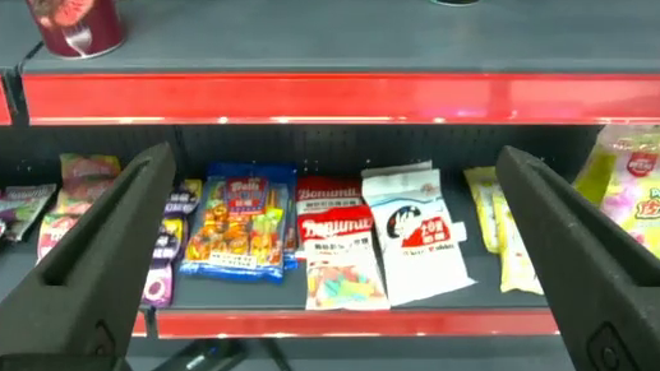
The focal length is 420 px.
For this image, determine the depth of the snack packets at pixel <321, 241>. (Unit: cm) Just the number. 67.2
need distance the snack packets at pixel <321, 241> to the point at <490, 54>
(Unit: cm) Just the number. 40.7
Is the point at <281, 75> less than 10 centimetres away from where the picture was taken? Nope.
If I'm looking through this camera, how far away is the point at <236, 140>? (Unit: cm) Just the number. 76.0
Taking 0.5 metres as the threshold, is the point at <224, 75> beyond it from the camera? Nope.
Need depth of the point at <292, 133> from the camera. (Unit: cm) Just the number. 76.3
